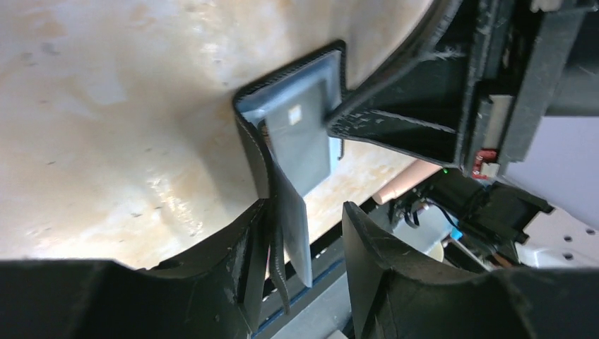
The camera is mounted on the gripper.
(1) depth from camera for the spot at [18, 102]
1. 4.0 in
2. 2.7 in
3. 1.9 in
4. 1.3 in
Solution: 1
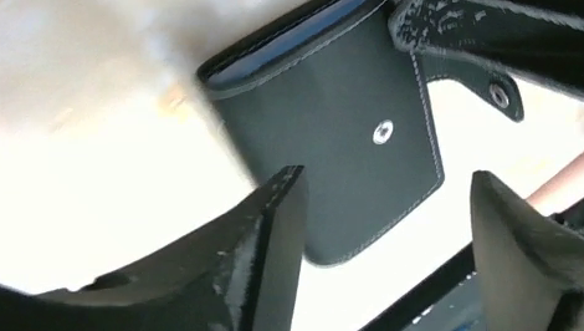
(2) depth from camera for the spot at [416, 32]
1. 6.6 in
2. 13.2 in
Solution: 1
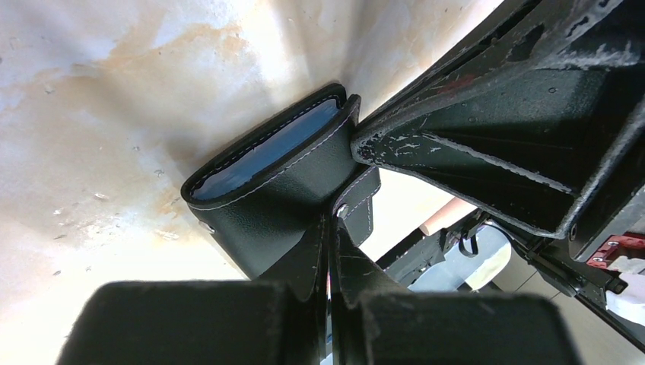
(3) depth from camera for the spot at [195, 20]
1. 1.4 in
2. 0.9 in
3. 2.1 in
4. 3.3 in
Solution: 4
